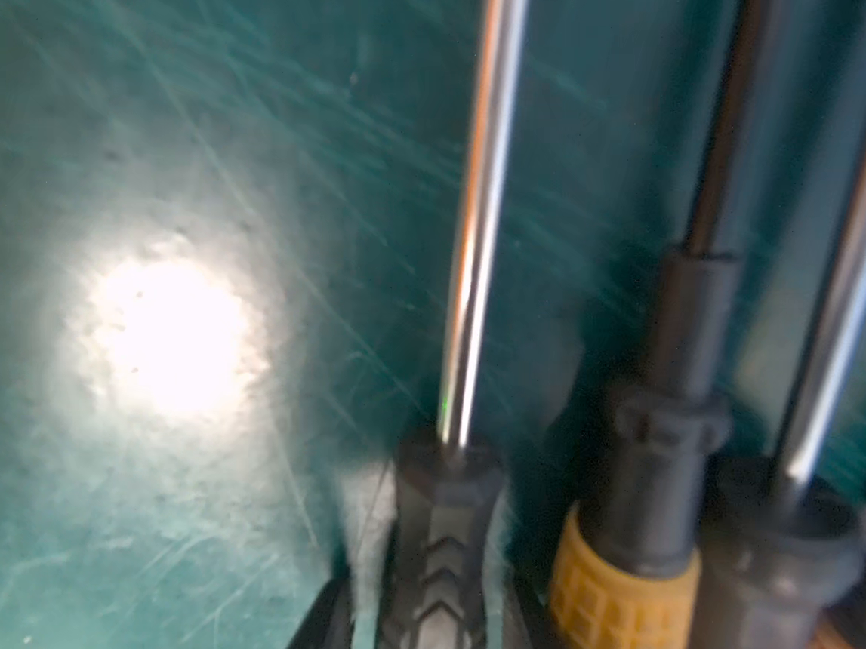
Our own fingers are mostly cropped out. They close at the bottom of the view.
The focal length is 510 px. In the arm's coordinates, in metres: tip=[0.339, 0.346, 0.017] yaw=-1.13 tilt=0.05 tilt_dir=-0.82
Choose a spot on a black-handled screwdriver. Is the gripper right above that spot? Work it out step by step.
Black-handled screwdriver: pixel (433, 567)
Going straight down, the gripper lands at: (415, 633)
Error right in the image ≈ 0.002 m
Error up in the image ≈ 0.027 m
Image right, in the arm's axes = (cos(yaw), sin(yaw)) = (cos(-1.13), sin(-1.13)) = (0.427, -0.904)
Image up, in the arm's axes = (-sin(yaw), cos(yaw)) = (0.904, 0.427)
Move = error right · image right + error up · image up = 0.002 · (0.427, -0.904) + 0.027 · (0.904, 0.427) = (0.025, 0.010) m
Goal = tip + move = (0.339, 0.346) + (0.025, 0.010) = (0.364, 0.356) m
Distance to move = √(0.025² + 0.010²) = 0.027 m
Lined up (within 0.02 m)? 0.027 ≥ 0.02, so no
